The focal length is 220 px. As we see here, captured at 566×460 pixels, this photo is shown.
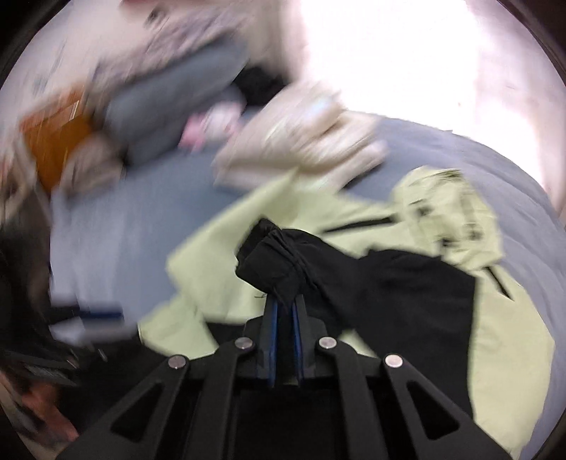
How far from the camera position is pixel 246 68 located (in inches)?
38.19

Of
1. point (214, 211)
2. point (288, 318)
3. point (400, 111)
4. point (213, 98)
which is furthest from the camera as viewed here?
point (400, 111)

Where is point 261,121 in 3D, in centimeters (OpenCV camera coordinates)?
(-4.4, -24.9, 39.4)

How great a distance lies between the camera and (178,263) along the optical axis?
224 millimetres

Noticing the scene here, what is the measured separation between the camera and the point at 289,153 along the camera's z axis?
1.093ft

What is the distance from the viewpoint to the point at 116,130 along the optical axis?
1.583 feet

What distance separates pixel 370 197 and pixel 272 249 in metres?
0.322

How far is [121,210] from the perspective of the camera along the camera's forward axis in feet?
1.498

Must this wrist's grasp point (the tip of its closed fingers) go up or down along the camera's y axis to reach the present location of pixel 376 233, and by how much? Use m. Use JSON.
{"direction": "up", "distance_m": 0.052}

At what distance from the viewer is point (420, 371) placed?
0.538ft

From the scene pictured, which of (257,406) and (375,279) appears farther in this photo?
(375,279)

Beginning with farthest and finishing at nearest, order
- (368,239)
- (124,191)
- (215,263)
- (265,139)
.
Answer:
(124,191)
(265,139)
(368,239)
(215,263)

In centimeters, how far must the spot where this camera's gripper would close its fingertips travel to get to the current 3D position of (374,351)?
13.7

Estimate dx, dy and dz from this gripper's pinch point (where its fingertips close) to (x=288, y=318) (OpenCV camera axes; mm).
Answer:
(1, 5, -14)

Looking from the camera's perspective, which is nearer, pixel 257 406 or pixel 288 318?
pixel 288 318

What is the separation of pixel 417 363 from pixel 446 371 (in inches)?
1.64

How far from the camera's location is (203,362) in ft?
0.225

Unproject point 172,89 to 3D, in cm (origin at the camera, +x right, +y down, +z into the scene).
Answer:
(-37.3, -51.8, 52.2)

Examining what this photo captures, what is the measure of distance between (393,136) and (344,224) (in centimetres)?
53.5

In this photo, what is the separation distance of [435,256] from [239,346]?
0.316 m

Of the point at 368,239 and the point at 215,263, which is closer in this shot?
the point at 215,263

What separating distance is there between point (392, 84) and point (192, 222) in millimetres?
1156

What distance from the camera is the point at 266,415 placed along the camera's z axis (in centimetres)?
15.3

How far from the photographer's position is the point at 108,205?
0.490 m

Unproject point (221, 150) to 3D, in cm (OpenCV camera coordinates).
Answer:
(-13.8, -20.5, 43.9)

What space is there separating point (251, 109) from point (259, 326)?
1190 mm

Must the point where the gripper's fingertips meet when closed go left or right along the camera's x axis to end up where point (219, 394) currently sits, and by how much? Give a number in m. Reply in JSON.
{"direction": "left", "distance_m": 0.020}
